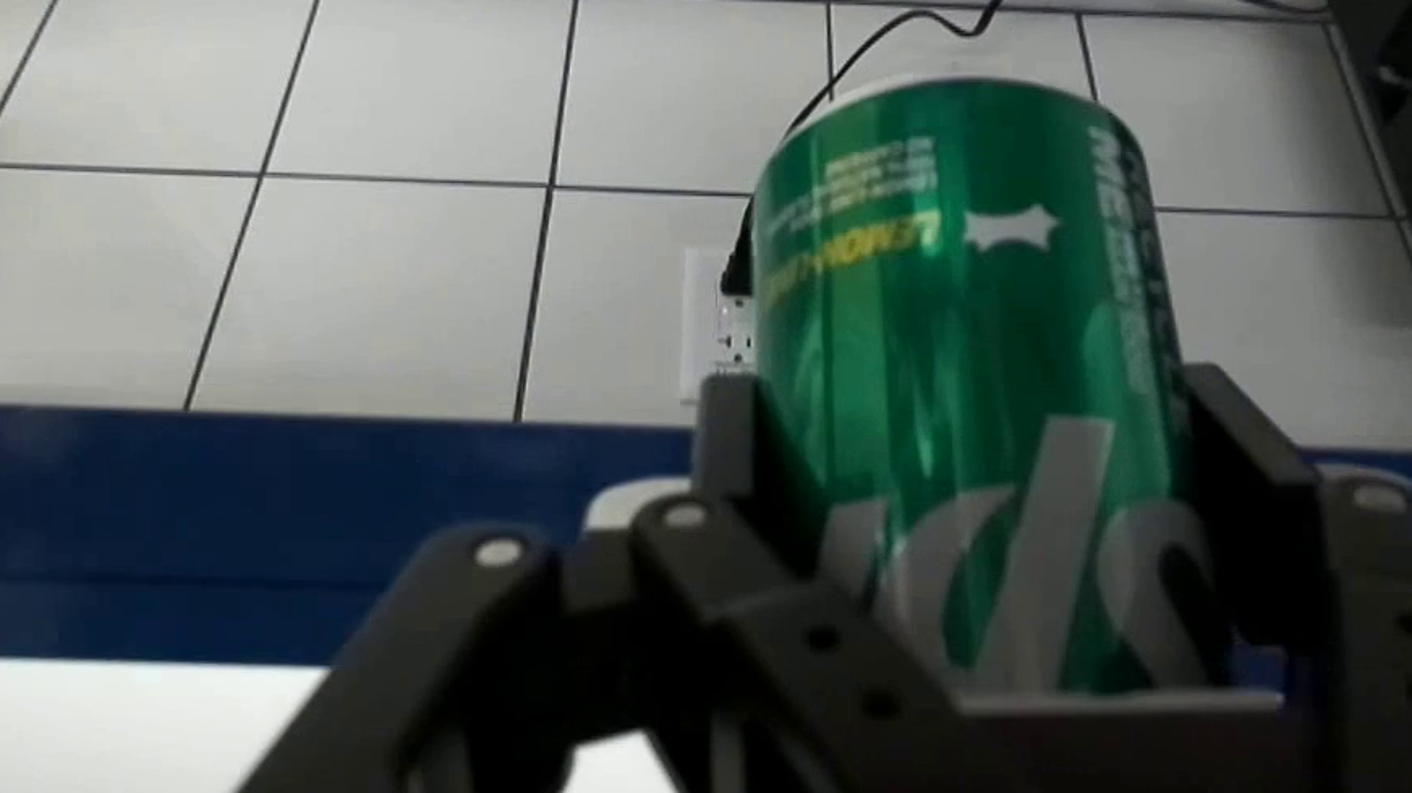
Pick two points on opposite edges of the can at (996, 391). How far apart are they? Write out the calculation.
Real size ≈ 5.1 cm
Opposite edges: (768, 422), (1180, 367)
Apparent size = √((1180 − 768)² + (422 − 367)²) = 416 px
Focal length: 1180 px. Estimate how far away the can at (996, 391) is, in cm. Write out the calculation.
Distance = focal length × real size ÷ apparent size = 1180 × 5.1 ÷ 416 = 14.5 cm
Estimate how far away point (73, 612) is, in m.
0.311
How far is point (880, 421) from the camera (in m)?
0.137
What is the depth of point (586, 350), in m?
0.762
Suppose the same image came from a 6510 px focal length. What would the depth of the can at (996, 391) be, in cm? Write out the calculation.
Distance = focal length × real size ÷ apparent size = 6510 × 5.1 ÷ 416 = 79.8 cm
